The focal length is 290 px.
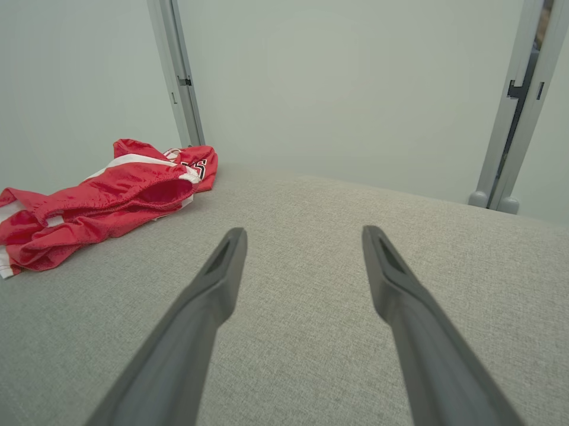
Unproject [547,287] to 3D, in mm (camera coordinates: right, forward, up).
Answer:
(245, 256, -70)

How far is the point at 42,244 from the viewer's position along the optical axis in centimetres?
34.4

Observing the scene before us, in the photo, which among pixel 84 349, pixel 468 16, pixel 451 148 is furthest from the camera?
pixel 451 148

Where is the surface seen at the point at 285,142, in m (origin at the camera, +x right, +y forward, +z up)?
(0.004, 0.966, 0.235)

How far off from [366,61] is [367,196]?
46.1 cm

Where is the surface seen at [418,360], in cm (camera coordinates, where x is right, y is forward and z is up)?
(3.0, 6.3, -3.3)

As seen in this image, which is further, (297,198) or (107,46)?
(107,46)

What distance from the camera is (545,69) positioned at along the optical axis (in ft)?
1.79

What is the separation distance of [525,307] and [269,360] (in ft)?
0.73

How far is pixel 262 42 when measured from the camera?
2.786 ft

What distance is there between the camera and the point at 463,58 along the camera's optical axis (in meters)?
0.61

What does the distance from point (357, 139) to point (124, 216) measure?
0.64 meters

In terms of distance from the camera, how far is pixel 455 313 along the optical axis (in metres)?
0.24

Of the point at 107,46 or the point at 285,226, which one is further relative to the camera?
the point at 107,46

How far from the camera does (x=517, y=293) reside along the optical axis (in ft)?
0.83

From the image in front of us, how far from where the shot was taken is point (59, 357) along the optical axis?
0.856ft

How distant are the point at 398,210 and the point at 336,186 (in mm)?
117

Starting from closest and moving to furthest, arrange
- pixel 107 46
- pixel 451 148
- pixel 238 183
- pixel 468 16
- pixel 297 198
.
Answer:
pixel 297 198
pixel 238 183
pixel 468 16
pixel 451 148
pixel 107 46

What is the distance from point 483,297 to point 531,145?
22.09 inches

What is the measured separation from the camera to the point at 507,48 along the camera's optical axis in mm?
563

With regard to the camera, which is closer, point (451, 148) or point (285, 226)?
point (285, 226)

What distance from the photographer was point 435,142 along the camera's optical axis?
71.9 cm

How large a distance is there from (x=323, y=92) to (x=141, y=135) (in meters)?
0.57
